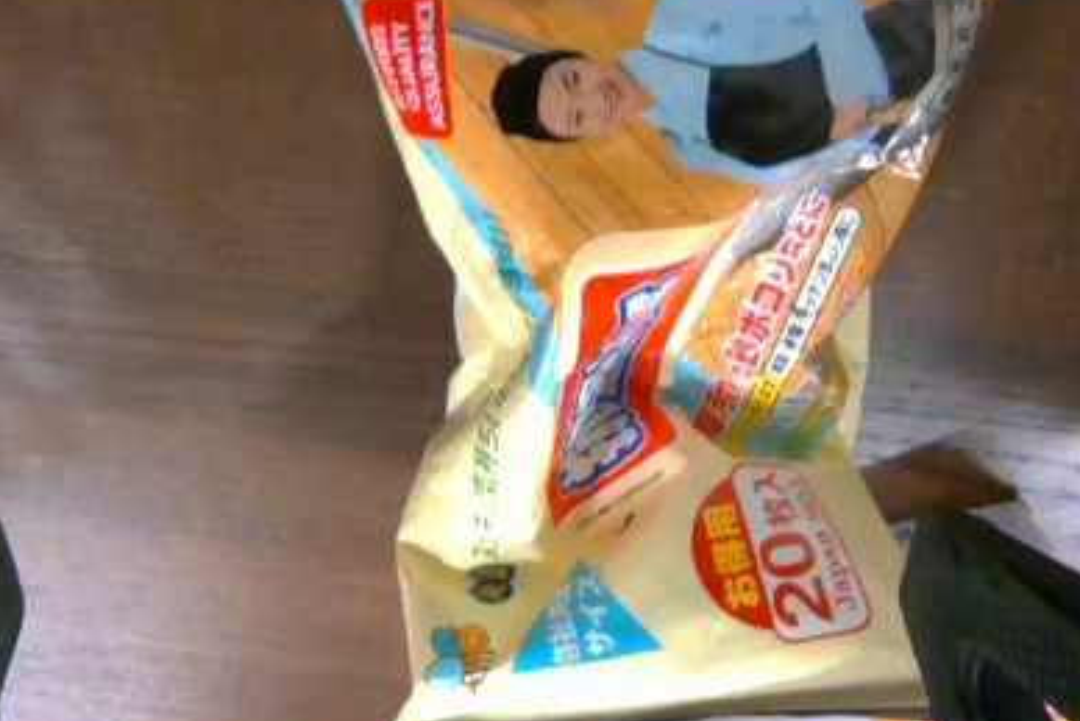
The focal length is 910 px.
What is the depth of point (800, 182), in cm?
17.9
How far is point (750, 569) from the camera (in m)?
0.20
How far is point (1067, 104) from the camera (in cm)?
20.5
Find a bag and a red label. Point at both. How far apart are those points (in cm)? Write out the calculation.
Bag: pixel (666, 59), depth ≈ 16.9 cm
Red label: pixel (399, 15), depth ≈ 17.1 cm
Offset across the image ≈ 5.1 cm
Depth offset = 17.1 - 16.9 = 0.2 cm
Straight-line distance = sqrt(offset across the image^2 + depth offset^2) = sqrt(5.1^2 + 0.2^2) = 5.1 cm
